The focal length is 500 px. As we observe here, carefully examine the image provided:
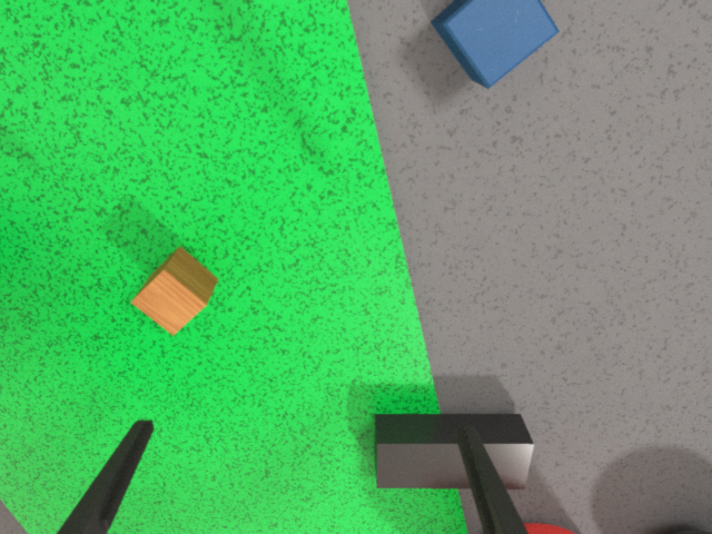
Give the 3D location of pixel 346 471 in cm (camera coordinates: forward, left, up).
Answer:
(26.9, 0.5, -10.9)

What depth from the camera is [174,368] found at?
236 mm

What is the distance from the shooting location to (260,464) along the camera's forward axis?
10.45 inches

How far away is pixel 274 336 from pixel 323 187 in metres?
0.075

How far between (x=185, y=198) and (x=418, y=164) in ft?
0.306

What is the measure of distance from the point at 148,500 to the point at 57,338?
0.371ft

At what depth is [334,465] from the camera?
10.50 inches

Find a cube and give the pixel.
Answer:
(176, 290)

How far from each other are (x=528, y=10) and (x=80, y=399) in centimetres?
25.3

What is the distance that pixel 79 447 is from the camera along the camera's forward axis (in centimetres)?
25.8

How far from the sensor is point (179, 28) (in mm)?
170

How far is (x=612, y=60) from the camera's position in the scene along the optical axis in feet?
0.601

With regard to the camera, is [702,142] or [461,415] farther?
[461,415]

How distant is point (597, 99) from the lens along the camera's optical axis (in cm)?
18.9

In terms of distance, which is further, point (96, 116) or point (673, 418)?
point (673, 418)

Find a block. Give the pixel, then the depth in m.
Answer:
(437, 454), 0.237 m

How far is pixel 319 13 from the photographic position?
6.68 inches

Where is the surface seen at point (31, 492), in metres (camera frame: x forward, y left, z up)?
(0.273, 0.184, -0.128)

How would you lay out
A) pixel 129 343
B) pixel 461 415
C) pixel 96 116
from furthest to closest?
pixel 461 415
pixel 129 343
pixel 96 116
